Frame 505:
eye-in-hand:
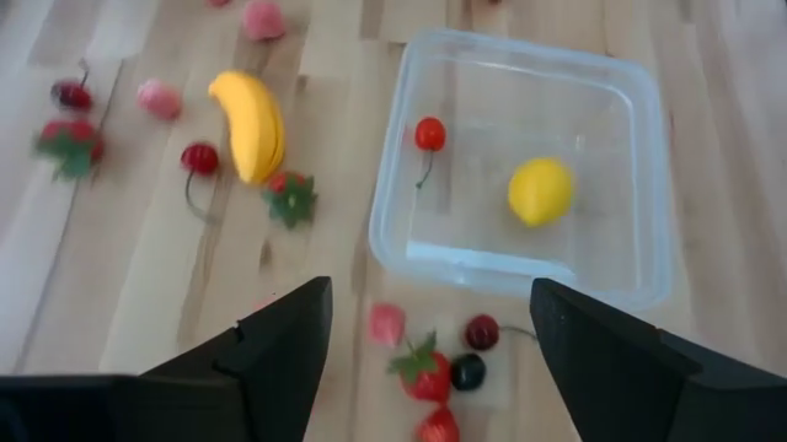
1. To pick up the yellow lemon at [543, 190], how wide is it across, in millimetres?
42
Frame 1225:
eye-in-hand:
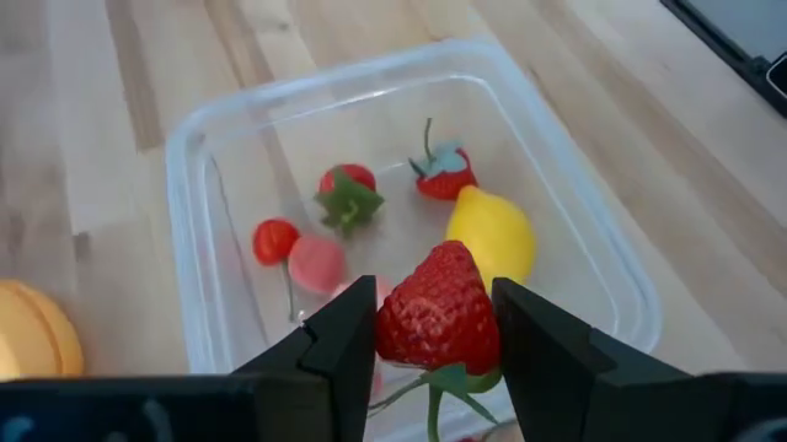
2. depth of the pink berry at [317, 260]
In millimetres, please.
196
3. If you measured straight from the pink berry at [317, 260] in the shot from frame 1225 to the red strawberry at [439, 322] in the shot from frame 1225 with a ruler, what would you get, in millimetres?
117
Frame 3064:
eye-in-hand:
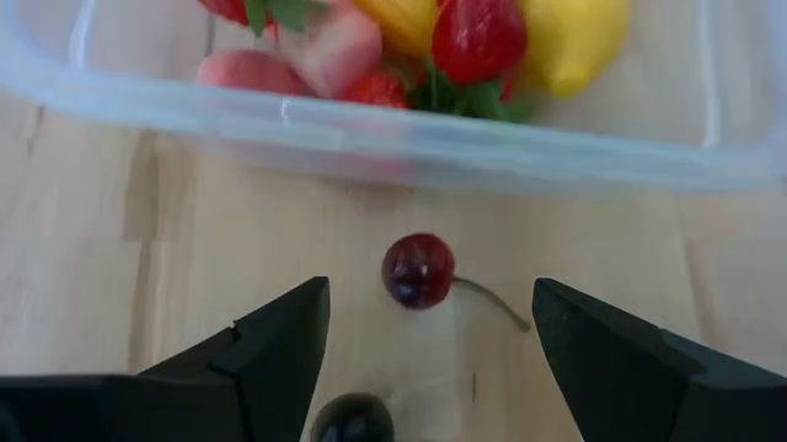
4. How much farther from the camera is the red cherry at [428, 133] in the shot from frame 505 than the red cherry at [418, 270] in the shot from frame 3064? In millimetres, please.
172
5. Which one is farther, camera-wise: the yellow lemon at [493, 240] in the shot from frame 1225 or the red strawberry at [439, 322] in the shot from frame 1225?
yellow lemon
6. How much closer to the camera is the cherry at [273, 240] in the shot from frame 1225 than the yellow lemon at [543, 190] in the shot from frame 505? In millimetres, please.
61
